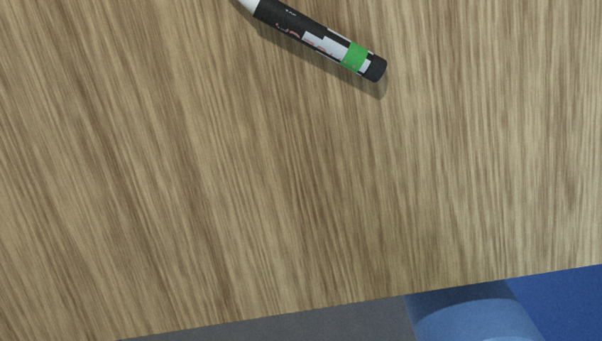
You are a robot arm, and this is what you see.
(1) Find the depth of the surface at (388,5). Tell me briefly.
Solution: From the lens, the surface at (388,5) is about 0.279m away.
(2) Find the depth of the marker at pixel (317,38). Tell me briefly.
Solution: From the lens, the marker at pixel (317,38) is about 0.271m away.
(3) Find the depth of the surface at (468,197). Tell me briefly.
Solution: From the lens, the surface at (468,197) is about 0.323m away.
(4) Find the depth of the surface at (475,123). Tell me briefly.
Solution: From the lens, the surface at (475,123) is about 0.305m away.
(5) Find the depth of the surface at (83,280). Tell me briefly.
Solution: From the lens, the surface at (83,280) is about 0.343m away.
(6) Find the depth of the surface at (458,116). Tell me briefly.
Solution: From the lens, the surface at (458,116) is about 0.303m away.
